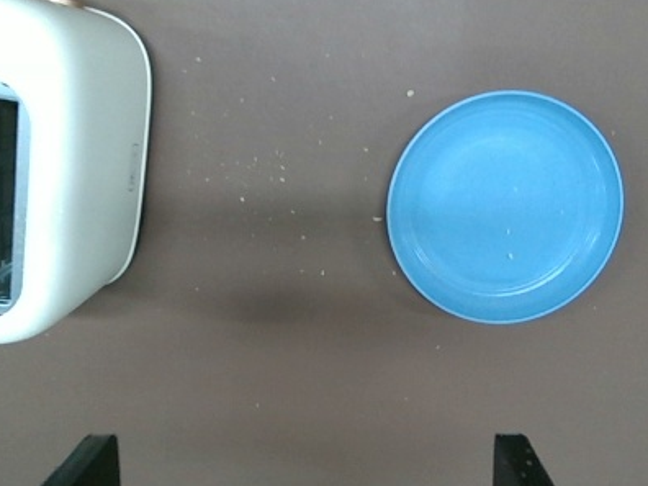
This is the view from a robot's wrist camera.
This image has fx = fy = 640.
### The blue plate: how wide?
19.9 cm

